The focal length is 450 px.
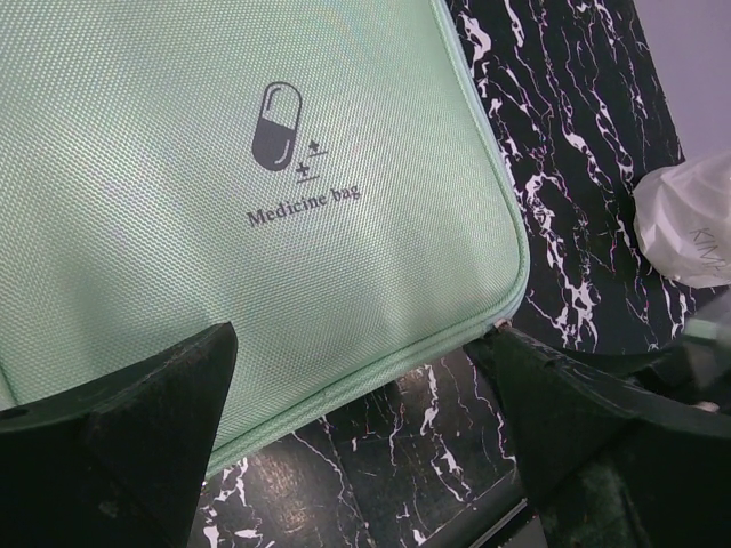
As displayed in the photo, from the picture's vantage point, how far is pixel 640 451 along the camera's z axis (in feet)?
0.227

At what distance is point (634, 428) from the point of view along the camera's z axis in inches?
2.80

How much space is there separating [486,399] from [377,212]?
213 mm

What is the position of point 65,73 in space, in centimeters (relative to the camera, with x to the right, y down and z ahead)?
(-10.8, -7.3, 15.8)

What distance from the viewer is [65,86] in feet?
0.517

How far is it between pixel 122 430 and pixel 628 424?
0.291 feet

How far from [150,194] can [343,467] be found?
0.699 ft

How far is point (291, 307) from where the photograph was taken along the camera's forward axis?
0.186 meters

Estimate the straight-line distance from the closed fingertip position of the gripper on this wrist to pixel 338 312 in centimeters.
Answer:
4.8

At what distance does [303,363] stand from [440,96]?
6.08 inches

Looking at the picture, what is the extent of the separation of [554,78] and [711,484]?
45.5 centimetres

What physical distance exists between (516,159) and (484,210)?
181 mm

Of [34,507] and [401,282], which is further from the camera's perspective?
[401,282]

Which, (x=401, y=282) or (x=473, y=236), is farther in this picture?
(x=473, y=236)

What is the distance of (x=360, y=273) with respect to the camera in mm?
201

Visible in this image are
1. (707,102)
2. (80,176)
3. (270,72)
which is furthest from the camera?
(707,102)

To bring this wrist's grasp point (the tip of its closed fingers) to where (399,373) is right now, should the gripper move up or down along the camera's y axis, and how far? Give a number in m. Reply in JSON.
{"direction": "down", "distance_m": 0.027}

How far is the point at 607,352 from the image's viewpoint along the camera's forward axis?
0.423 meters

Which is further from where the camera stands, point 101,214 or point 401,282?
point 401,282

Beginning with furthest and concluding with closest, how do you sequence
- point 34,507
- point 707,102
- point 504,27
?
1. point 707,102
2. point 504,27
3. point 34,507

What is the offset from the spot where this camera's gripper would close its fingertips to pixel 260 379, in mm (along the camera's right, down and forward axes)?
(-41, 22, 30)

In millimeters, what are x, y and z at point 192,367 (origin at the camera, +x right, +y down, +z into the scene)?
(-45, 23, 114)

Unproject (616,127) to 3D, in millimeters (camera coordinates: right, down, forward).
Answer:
(262, -159, 465)

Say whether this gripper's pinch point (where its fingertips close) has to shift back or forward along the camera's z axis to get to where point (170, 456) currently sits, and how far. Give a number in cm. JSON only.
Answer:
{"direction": "back", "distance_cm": 4.7}

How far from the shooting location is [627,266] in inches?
17.72

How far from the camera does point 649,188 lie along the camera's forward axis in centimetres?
43.3

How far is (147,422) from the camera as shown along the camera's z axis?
91 mm
